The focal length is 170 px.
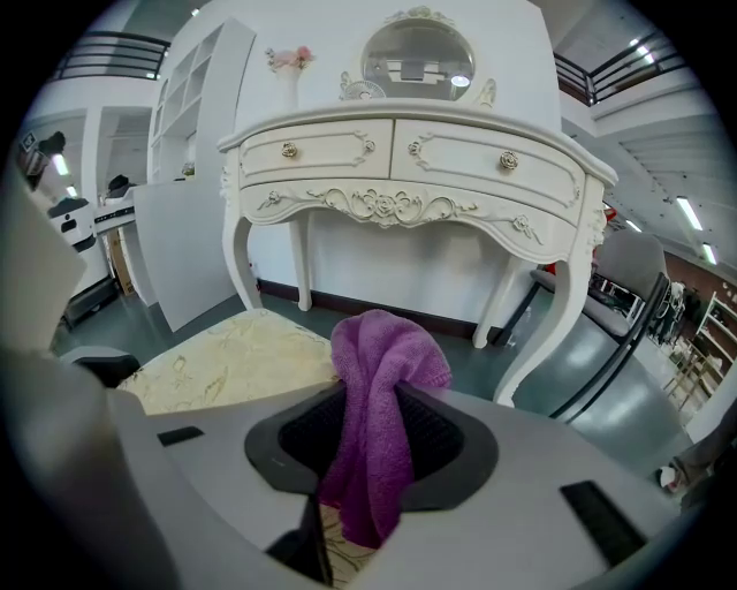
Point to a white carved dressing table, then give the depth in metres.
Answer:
[413, 149], 0.250 metres

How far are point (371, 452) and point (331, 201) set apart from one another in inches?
15.04

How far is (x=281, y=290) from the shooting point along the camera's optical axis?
1.040 m

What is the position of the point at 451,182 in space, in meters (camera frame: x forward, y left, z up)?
(0.256, -0.141, 0.198)

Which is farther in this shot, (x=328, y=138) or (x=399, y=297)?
(x=399, y=297)

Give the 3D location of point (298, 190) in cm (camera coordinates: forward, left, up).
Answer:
(32.0, 15.3, 22.3)

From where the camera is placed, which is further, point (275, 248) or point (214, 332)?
point (275, 248)

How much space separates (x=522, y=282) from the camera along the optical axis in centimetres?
62.8

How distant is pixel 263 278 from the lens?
3.419ft

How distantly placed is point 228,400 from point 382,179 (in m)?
0.380

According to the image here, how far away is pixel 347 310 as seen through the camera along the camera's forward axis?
95.8cm

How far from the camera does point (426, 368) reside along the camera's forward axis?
114mm

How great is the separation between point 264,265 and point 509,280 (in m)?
1.300

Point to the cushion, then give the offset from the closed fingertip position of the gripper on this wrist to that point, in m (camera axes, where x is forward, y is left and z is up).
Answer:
(230, 358), offset (0.024, 0.123, -0.006)

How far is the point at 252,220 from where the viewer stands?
366 mm

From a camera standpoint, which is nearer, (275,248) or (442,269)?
(442,269)

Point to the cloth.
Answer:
(378,392)

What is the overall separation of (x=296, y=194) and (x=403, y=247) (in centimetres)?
51.6

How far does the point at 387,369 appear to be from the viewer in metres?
0.105

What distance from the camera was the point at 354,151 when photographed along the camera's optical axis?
275 millimetres
